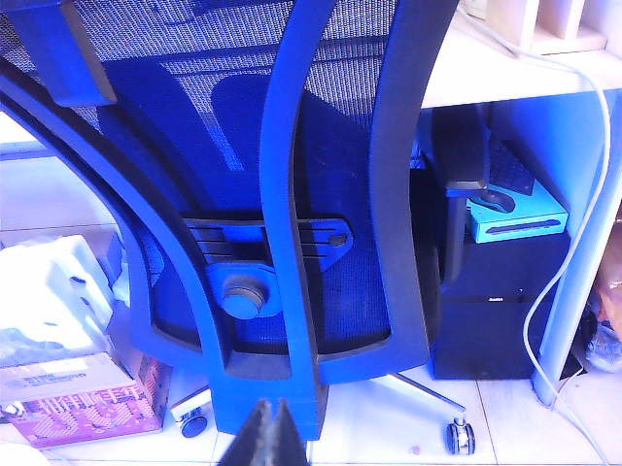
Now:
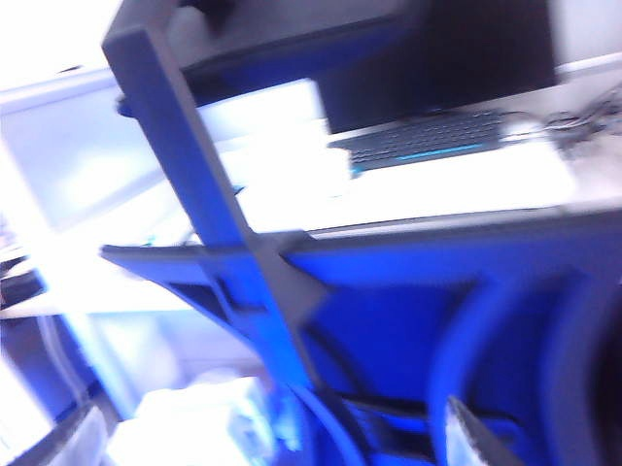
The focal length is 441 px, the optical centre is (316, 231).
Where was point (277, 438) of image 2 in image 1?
[117, 299]
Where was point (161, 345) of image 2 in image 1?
out of view
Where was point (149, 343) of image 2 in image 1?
out of view
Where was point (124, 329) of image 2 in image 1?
out of view
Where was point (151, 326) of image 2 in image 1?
out of view
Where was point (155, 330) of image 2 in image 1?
out of view
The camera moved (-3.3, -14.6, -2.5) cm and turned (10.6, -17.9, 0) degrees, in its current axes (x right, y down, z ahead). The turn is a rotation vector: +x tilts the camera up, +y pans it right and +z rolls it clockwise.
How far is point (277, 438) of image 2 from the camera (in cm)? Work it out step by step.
Match in image 1: (117, 299)
Lens distortion: small
Without the rotation = (117, 299) rotated by (-10.6, 17.9, 0) degrees = (262, 377)
Shift in y = 377 − 438 = -61 px
Pixels from centre = 377 − 231 = 146 px
Depth = (focal length × move down − pixels from centre × move ahead) / shift = (441 × (-14.6) − 146 × (-2.5)) / (-61) = (-6438.6 − (-365)) / (-61) = -6073.6 / (-61) = 99.6 cm
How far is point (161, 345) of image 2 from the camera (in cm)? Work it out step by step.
Match in image 1: out of view, so can't triangulate
Depth by eye ≈ 109.8 cm
